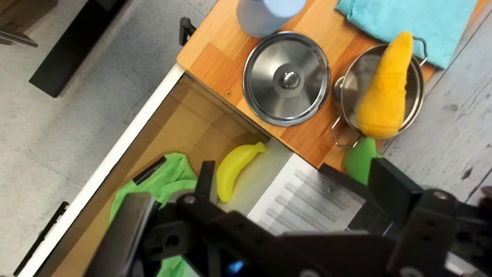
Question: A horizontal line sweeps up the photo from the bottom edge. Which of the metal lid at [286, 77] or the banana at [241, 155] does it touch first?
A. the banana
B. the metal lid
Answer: A

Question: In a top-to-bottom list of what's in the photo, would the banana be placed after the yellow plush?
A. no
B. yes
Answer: B

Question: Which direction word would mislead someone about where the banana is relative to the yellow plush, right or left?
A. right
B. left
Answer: A

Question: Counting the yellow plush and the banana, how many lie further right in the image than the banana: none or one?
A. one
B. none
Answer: A

